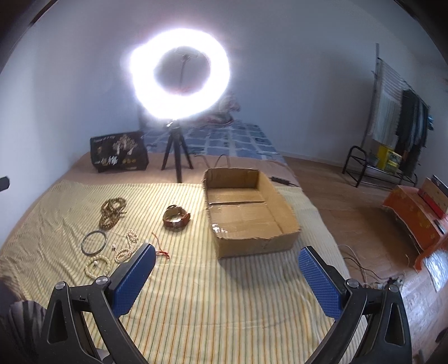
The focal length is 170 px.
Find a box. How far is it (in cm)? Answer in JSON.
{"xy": [251, 219], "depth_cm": 41.0}
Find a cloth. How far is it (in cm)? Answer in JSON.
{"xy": [199, 307], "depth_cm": 22.7}
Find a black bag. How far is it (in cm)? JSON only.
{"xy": [123, 151], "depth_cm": 53.7}
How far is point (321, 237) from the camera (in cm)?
38.0
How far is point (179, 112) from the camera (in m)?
0.463
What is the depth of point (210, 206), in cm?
43.8
